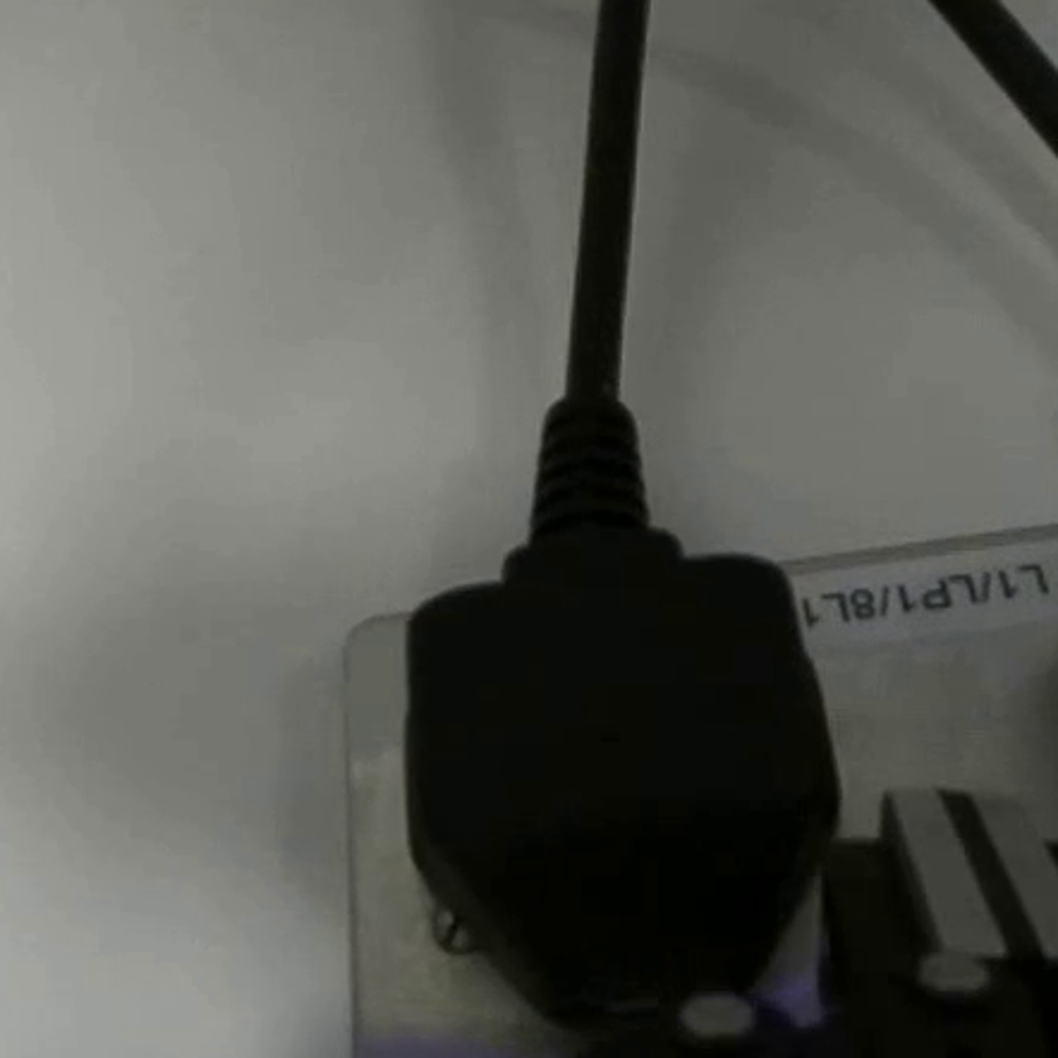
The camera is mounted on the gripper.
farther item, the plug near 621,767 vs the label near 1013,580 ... The label.
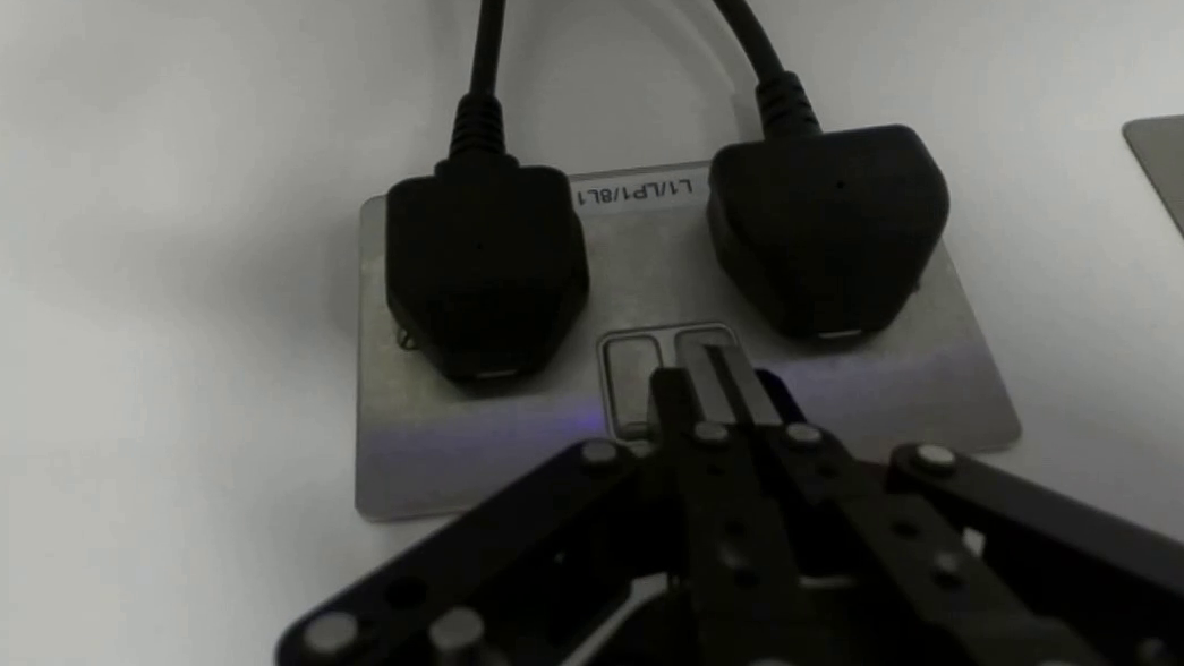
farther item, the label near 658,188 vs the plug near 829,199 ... The label.
